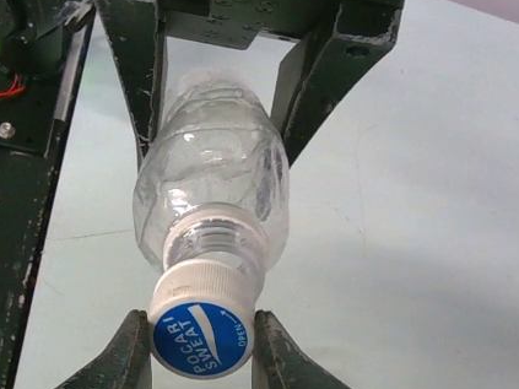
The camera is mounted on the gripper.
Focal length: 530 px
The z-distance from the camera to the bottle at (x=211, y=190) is 17.3 centimeters.
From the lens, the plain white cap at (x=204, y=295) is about 13.0 centimeters away.
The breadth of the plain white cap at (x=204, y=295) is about 2.6 centimeters.
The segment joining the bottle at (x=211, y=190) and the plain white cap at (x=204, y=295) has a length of 5.3 centimeters.
